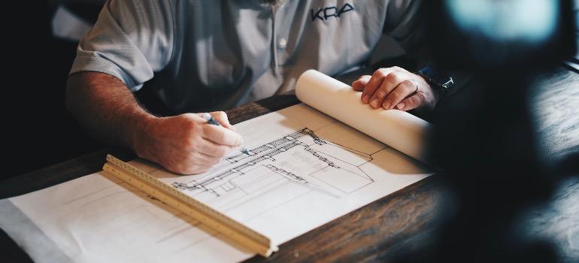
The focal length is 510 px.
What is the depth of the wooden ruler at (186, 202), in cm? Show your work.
Edges: (105, 162), (272, 252)
Actual span ≈ 31.2 cm
Span in pixels = sqrt((272 - 105)^2 + (252 - 162)^2) = 190 px
Depth = focal length * actual span / span in pixels = 510 * 31.2 / 190 = 83.7 cm
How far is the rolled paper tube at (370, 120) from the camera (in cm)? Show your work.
Edges: (297, 81), (426, 145)
Actual span ≈ 30.7 cm
Span in pixels = sqrt((426 - 297)^2 + (145 - 81)^2) = 144 px
Depth = focal length * actual span / span in pixels = 510 * 30.7 / 144 = 108.7 cm
